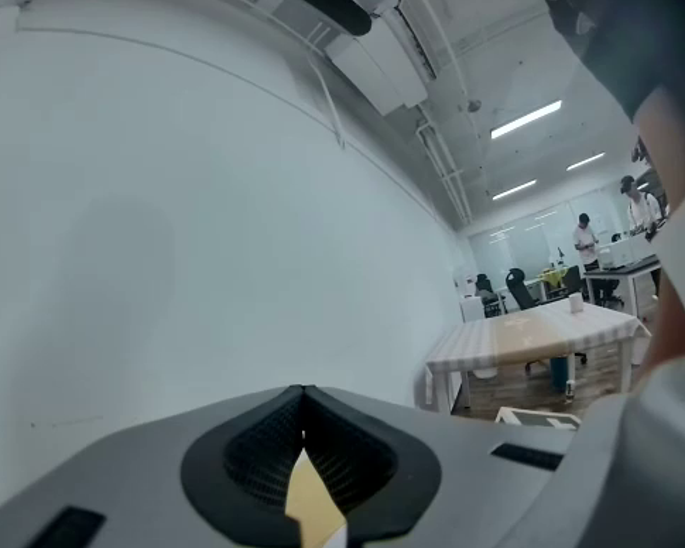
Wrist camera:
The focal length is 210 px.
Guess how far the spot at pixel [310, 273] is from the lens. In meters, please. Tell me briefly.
Close to 0.680 metres.
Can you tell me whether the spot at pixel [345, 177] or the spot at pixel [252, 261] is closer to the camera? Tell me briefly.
Looks like the spot at pixel [252, 261].
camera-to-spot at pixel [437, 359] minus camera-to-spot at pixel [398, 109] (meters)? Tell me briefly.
Close to -1.281 metres.
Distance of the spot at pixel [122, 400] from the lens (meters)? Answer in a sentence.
Its depth is about 0.207 metres.
